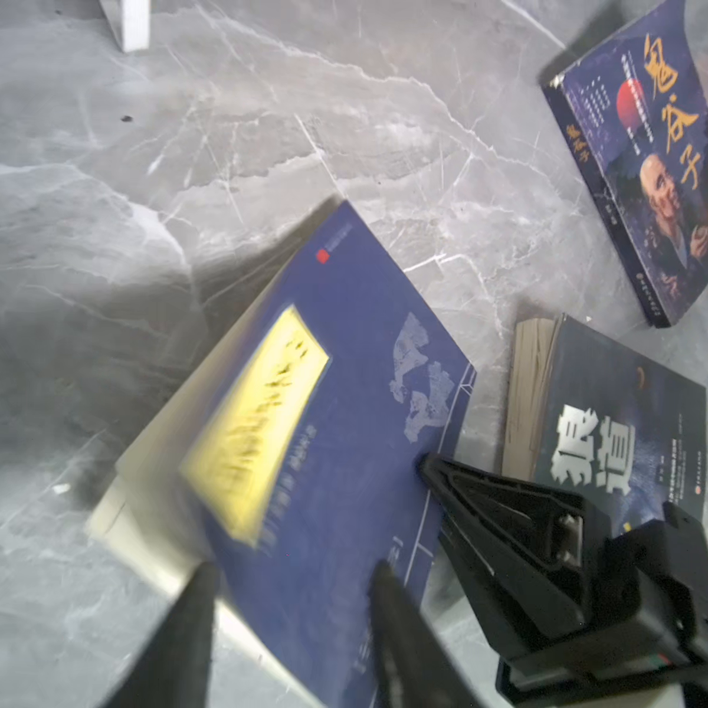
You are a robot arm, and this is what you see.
- Would the dark purple book at (627, 101) remain out ahead of the end effector after it moves 40 cm forward? Reply YES or NO.
- NO
- Where does the dark purple book at (627, 101) sit, left or right, with respect to the gripper?
- right
